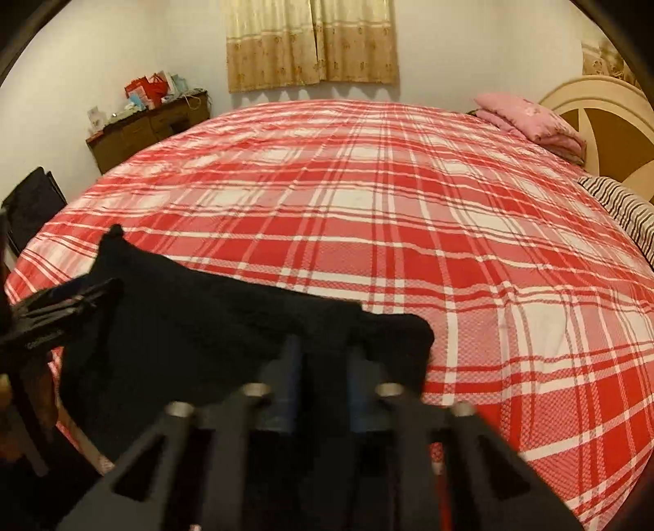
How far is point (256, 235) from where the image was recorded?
9.17 inches

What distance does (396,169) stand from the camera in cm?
32.3

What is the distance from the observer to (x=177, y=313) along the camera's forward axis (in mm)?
146

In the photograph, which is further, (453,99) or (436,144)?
(453,99)

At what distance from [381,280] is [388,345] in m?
0.059

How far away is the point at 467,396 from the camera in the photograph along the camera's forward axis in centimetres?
11.4

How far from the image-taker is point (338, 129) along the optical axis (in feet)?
1.701

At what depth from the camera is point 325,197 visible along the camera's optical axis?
271 mm

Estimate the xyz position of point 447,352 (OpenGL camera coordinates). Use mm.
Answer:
(79, -45, -135)

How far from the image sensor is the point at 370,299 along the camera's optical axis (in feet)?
0.542

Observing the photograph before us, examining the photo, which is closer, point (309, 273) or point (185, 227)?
point (309, 273)

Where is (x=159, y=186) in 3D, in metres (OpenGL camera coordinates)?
(-0.291, 0.170, -0.368)

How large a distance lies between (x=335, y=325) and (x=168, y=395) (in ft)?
0.352

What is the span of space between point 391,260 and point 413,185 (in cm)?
15.5

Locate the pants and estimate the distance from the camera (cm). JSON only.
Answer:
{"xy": [212, 326], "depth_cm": 14.0}

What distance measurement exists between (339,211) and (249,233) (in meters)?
0.092

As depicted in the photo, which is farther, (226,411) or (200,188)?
(200,188)

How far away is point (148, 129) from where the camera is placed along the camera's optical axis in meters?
1.361
